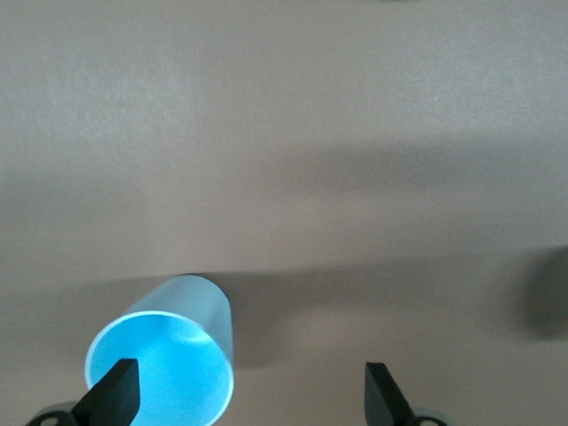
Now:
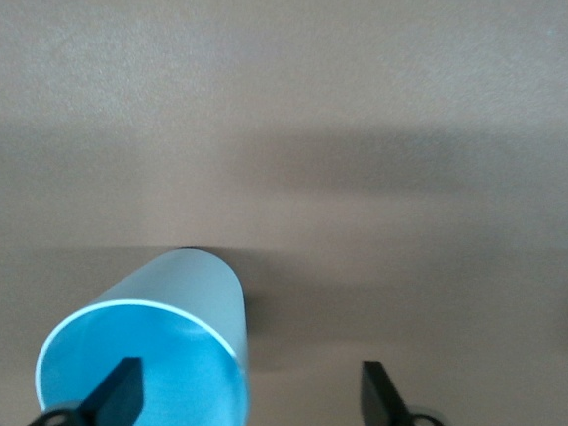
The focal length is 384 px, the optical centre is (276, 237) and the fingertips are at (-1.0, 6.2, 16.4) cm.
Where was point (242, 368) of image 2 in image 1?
[230, 362]
